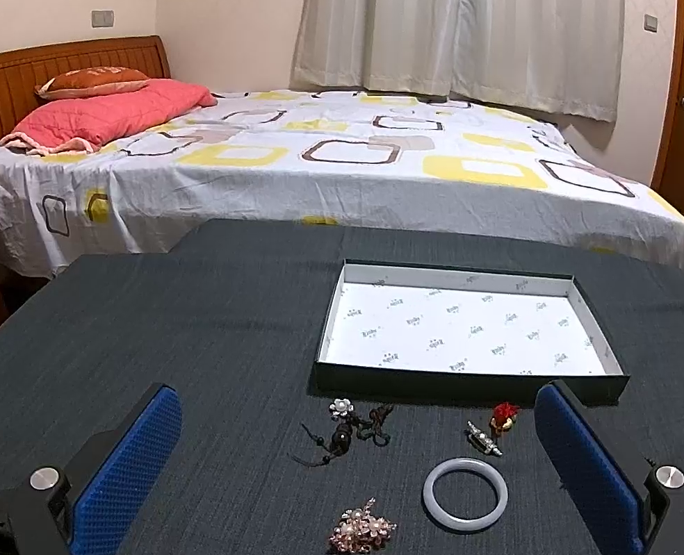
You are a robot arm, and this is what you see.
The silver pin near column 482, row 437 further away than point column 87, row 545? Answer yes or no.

Yes

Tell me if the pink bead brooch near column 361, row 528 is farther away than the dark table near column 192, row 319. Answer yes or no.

No

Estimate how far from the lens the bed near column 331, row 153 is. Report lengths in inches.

About 38.6 in

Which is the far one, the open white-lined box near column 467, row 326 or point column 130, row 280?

Point column 130, row 280

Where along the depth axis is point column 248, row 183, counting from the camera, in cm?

About 84.9 cm

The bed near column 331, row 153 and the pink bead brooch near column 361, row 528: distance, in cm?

About 85.2 cm

